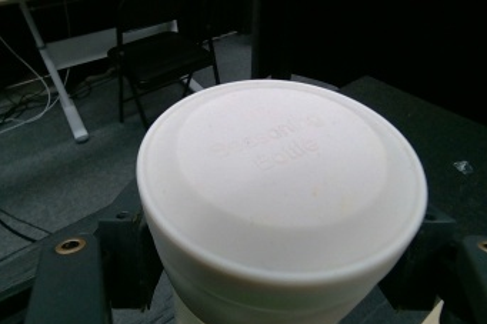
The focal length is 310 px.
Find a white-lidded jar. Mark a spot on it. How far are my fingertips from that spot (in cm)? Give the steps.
Where the fingertips would meet: pixel (259, 192), depth: about 11.4 cm
White-lidded jar: pixel (282, 181), depth: about 6.6 cm
Ahead = object depth - fingertip depth = 6.6 - 11.4 = -4.8 cm
Right of the fingertips: about 0.1 cm
Down from the fingertips: about -0.5 cm
Distance = sqrt(ahead^2 + right^2 + down^2) = sqrt((-4.8)^2 + 0.1^2 + (-0.5)^2) = 4.8 cm
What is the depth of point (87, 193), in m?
1.54
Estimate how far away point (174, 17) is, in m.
1.35
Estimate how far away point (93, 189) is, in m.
1.56
